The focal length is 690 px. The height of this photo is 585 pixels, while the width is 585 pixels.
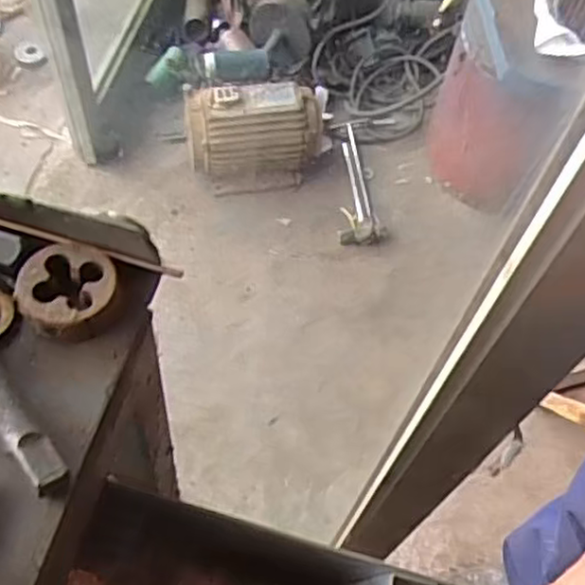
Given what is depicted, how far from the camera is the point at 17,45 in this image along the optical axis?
1.677 meters

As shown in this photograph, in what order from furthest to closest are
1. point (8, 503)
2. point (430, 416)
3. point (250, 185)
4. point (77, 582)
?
point (250, 185) → point (430, 416) → point (77, 582) → point (8, 503)

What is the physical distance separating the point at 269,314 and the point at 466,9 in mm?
631

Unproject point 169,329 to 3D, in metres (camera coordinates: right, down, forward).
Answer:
(-0.228, 0.072, 1.275)

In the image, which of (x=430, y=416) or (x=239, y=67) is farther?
(x=239, y=67)

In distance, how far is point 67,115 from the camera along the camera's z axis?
1.435 m

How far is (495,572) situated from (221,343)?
61.1 centimetres

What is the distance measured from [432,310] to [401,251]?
14.4 cm

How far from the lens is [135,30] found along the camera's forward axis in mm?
1573

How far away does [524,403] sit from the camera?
459 millimetres

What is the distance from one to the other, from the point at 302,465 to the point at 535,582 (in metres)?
0.415

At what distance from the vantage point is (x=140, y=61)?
60.93 inches

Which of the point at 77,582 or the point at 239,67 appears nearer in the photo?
the point at 77,582

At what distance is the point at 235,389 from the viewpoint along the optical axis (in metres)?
1.248

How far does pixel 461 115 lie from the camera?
4.586ft

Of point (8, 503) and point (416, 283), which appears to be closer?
point (8, 503)

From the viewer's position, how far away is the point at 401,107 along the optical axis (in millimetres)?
1602

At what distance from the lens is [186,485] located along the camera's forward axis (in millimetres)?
1120

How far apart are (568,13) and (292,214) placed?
573 millimetres

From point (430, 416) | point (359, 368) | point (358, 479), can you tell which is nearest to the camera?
point (430, 416)

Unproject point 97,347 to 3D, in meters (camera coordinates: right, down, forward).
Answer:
(-0.058, 0.017, 0.201)

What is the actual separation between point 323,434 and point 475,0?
793 millimetres

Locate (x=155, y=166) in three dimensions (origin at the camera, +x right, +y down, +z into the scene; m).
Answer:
(-0.292, -0.260, 1.497)
